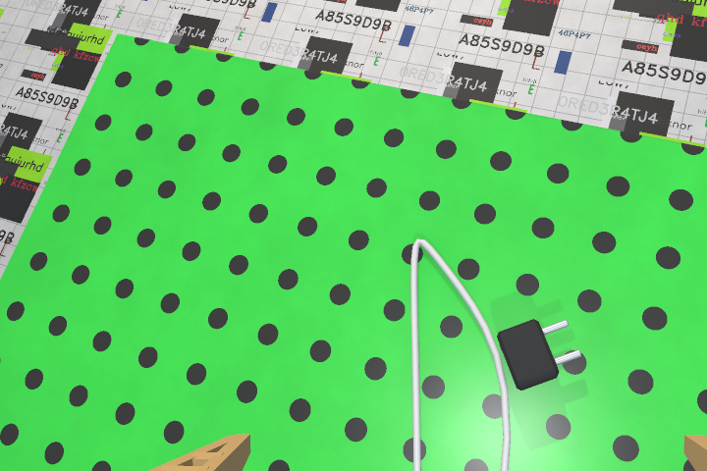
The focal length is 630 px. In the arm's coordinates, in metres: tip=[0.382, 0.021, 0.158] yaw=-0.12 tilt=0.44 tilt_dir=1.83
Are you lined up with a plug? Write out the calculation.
Plug: pixel (531, 353)
Where the gripper would land: (508, 434)
Offset right in the picture ≈ 0.016 m
Offset up in the picture ≈ 0.045 m
Picture right, in the arm's axes = (cos(yaw), sin(yaw)) = (cos(-0.12), sin(-0.12)) = (0.993, -0.120)
Picture up, in the arm's axes = (-sin(yaw), cos(yaw)) = (0.120, 0.993)
Move = offset right × picture right + offset up × picture up = 0.016 × (0.993, -0.120) + 0.045 × (0.120, 0.993) = (0.021, 0.043) m
Target = tip + move = (0.382, 0.021) + (0.021, 0.043) = (0.403, 0.064) m
Distance to move = √(0.021² + 0.043²) = 0.048 m
Lined up (within 0.02 m)? 0.048 ≥ 0.02, so no
